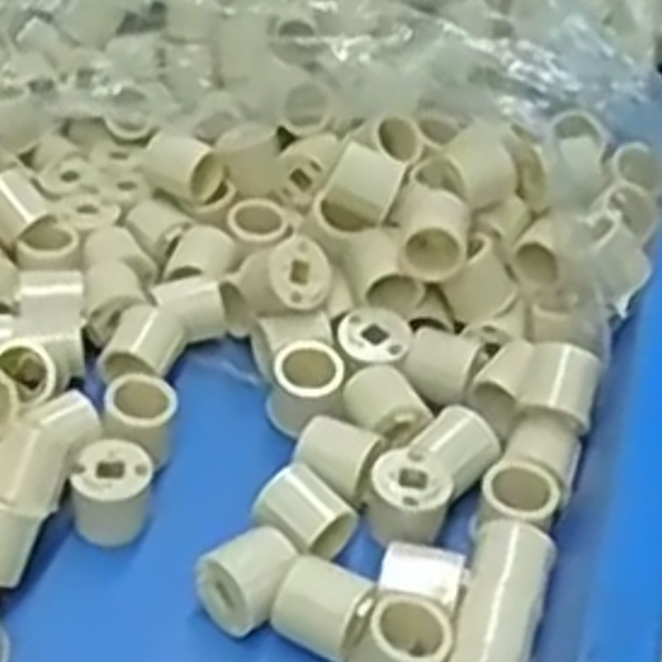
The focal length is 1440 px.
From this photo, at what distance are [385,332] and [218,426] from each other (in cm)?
5.3

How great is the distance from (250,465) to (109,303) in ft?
0.207

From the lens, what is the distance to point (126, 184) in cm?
45.3

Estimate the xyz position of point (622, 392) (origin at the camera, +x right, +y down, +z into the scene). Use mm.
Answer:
(76, 16, 385)

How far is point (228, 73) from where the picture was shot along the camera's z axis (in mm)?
483

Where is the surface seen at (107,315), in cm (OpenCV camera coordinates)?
(-6.4, -0.4, 40.8)

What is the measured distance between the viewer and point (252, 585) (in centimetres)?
33.5

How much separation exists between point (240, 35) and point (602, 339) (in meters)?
0.173

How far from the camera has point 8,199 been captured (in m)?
0.424

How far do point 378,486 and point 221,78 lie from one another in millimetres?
182

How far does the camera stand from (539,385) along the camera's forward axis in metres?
0.386

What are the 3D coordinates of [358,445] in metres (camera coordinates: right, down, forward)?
(0.007, 0.029, 0.369)

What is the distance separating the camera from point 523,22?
46.6cm

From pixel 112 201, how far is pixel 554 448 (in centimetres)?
16.0

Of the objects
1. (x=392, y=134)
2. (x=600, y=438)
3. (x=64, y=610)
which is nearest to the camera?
(x=64, y=610)

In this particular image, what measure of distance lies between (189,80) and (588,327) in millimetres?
174

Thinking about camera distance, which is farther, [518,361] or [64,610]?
[518,361]

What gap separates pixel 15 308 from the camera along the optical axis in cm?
40.6

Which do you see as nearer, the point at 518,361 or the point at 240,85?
the point at 518,361

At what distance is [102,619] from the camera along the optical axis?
13.62 inches

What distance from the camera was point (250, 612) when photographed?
334 millimetres

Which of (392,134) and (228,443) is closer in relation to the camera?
(228,443)

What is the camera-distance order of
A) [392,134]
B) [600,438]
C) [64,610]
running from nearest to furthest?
1. [64,610]
2. [600,438]
3. [392,134]
